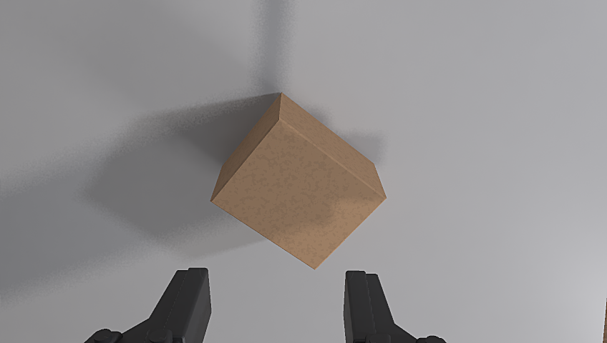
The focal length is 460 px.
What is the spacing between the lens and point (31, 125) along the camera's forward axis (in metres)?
0.284

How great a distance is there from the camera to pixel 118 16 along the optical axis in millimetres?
257

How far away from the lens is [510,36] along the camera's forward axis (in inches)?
10.45

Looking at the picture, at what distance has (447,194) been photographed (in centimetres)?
30.8

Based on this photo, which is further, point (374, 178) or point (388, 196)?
point (388, 196)

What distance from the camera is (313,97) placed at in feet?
0.915

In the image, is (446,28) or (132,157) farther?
(132,157)

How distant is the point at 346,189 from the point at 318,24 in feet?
0.309

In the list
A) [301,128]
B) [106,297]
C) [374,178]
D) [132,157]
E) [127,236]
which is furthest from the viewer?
[106,297]

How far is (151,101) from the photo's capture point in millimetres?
278

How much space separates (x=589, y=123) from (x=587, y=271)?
11.7 cm

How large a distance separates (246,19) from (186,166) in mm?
100

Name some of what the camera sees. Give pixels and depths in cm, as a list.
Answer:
- box (298, 184): 24.9 cm

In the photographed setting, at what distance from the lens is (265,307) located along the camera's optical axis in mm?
347

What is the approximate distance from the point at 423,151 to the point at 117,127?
19.1 cm

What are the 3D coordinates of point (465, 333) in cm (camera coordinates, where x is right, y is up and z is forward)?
(12.6, -12.6, 36.1)

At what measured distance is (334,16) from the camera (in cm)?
25.9

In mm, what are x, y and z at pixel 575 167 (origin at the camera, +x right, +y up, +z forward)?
(176, 3, 301)
